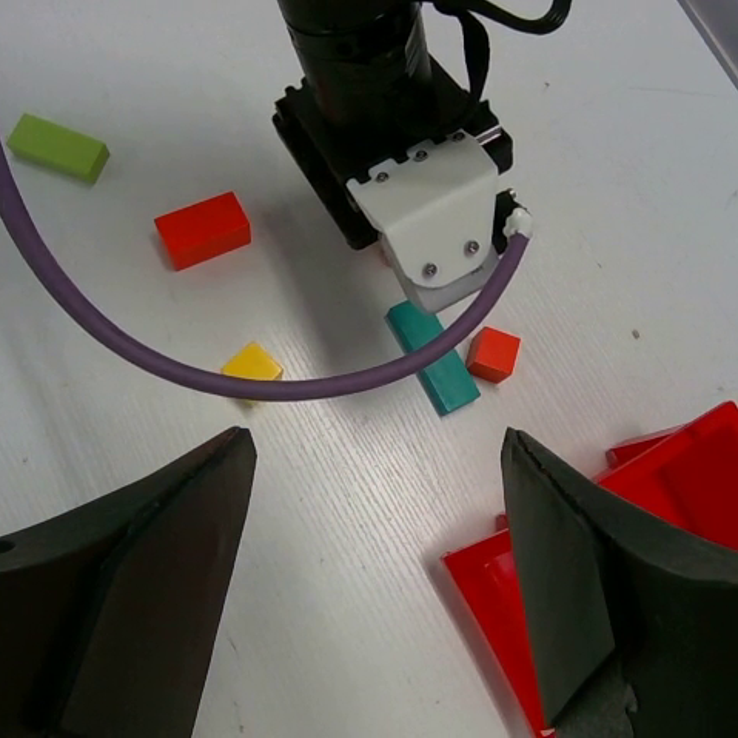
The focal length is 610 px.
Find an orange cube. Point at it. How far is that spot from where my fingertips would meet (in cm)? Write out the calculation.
Where the fingertips would meet: at (377, 444), depth: about 14.9 cm
Orange cube: at (493, 353), depth: about 37.1 cm
Forward = object depth - fingertip depth = 37.1 - 14.9 = 22.2 cm
Right of the fingertips: about 6.2 cm
Down from the fingertips: about -3.1 cm
Distance = sqrt(forward^2 + right^2 + down^2) = sqrt(22.2^2 + 6.2^2 + (-3.1)^2) = 23.3 cm
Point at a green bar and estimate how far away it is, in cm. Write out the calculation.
Pixel: (57, 148)
Opposite edges: (49, 170), (65, 127)
Size in pixels = sqrt((65 - 49)^2 + (170 - 127)^2) = 46 px
Real size: about 2.8 cm
Distance = focal length * real size / size in pixels = 610 * 2.8 / 46 = 37.1 cm
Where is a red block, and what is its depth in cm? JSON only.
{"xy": [204, 230], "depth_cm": 35.3}
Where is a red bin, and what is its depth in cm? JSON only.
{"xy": [711, 492], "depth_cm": 36.1}
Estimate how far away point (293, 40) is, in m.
0.247
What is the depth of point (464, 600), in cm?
35.3
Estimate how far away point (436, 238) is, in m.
0.249
